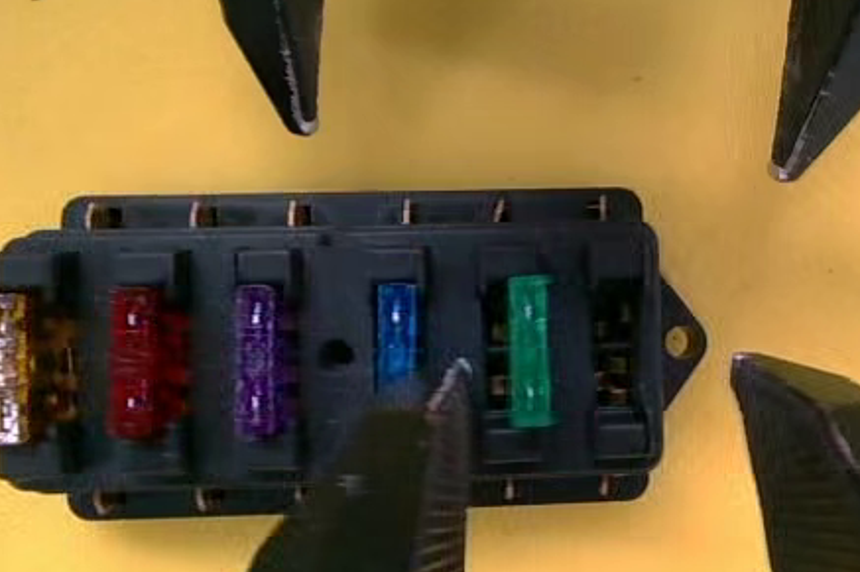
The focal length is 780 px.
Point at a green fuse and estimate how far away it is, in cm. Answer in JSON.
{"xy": [528, 291], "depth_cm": 11.2}
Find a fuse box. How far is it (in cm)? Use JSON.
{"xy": [187, 350], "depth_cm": 11.3}
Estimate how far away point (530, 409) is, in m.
0.111
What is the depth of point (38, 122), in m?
0.130
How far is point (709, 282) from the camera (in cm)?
13.7
